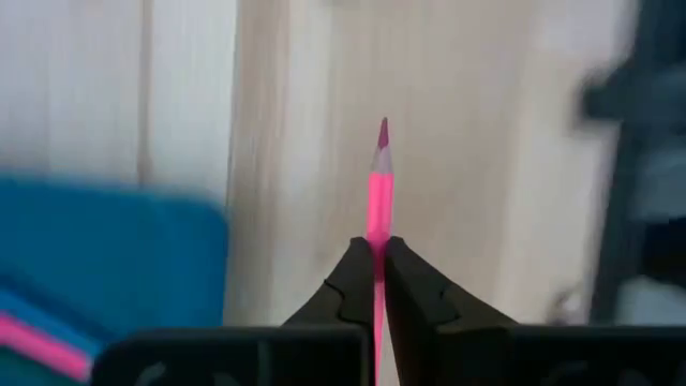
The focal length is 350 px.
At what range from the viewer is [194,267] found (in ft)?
0.593

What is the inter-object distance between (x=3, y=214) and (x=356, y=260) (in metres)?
0.208

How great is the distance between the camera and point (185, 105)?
0.175 m

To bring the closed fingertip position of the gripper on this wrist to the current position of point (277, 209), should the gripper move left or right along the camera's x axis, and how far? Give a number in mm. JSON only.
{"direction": "left", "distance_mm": 45}

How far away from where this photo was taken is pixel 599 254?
0.173m

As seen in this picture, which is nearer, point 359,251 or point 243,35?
point 359,251

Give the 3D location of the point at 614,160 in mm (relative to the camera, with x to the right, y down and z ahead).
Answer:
(132, -18, 169)

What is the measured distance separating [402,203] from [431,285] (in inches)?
4.07

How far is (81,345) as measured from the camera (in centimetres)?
18.6

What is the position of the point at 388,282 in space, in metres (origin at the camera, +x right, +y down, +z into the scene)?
(0.011, 0.022, 0.087)

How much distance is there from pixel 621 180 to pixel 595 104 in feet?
0.131

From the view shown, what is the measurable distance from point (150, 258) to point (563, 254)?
213mm

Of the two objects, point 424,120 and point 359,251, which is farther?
point 424,120

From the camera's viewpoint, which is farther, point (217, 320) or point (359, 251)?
point (217, 320)

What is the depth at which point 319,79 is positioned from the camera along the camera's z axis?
0.561 ft

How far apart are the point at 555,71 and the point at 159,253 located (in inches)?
8.65

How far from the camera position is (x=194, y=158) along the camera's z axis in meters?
0.177

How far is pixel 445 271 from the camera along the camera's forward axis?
0.177 m

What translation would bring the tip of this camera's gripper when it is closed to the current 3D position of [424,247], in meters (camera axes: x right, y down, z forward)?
(0.030, 0.007, 0.067)

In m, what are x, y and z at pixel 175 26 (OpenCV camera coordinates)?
(-0.085, -0.085, 0.172)

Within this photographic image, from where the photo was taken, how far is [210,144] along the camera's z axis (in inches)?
6.92

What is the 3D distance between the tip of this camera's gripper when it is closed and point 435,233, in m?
0.075

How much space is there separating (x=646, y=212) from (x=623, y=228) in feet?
0.044

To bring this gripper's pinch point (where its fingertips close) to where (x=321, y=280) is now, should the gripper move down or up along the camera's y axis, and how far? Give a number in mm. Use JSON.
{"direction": "down", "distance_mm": 24}

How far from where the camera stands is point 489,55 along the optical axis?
0.548ft
